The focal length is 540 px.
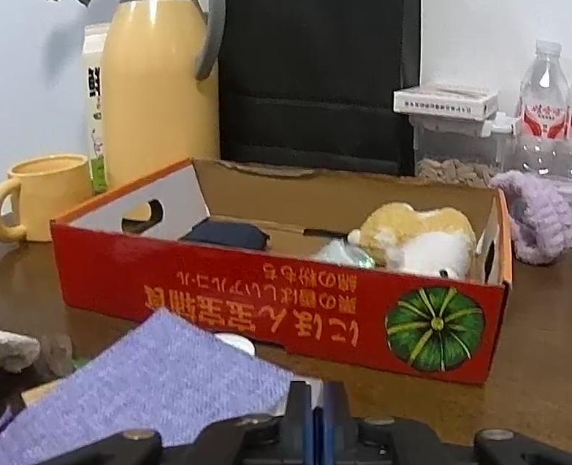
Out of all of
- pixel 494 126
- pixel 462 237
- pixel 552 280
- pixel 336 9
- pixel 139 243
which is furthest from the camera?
pixel 336 9

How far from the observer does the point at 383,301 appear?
31.3cm

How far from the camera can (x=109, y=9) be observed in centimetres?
85.2

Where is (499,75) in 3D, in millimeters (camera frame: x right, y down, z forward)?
(273, -207, 647)

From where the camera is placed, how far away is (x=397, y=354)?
322 millimetres

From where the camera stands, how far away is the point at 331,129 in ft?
2.113

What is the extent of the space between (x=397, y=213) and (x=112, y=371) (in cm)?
29.1

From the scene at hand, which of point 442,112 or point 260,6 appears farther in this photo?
point 260,6

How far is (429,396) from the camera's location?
0.305 m

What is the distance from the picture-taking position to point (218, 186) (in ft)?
1.919

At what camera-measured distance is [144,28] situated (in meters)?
0.545

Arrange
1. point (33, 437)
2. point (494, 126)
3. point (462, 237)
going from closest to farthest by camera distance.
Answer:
point (33, 437), point (462, 237), point (494, 126)

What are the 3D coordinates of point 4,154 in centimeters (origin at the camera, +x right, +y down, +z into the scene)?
(-61.3, -17.6, 106.5)

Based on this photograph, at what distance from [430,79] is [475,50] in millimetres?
72

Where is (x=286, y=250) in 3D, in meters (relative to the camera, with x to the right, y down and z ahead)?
(0.000, 0.017, 0.524)

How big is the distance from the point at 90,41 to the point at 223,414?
62.1 centimetres

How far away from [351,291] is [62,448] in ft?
0.604

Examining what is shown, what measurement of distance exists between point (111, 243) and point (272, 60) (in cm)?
37.9

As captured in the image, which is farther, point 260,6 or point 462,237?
point 260,6

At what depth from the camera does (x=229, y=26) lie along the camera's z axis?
66.8 cm

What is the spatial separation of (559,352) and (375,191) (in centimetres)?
24.2

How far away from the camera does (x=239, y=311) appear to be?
1.151 feet

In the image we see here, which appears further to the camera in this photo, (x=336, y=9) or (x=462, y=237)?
(x=336, y=9)
